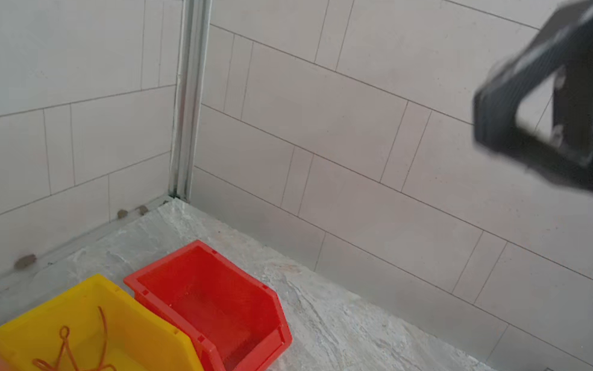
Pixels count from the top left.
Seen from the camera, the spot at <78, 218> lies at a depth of 63.7 centimetres.
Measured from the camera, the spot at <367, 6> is 56.5 centimetres away.
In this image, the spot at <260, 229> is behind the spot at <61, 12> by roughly 26.4 centimetres.
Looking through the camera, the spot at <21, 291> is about 52.1 centimetres away.
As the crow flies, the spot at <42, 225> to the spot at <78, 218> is 5.3 centimetres.
